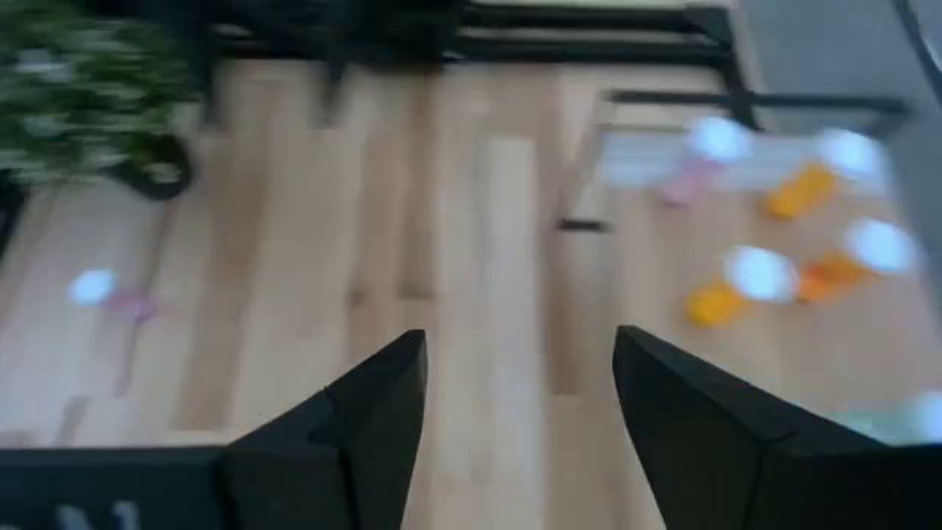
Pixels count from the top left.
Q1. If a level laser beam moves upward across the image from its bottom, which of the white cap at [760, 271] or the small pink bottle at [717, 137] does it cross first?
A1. the white cap

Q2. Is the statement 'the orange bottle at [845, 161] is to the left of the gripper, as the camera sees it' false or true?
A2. false

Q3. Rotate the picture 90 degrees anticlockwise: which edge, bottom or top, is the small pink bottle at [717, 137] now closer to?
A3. top

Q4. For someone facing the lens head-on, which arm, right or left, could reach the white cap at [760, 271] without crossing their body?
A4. left

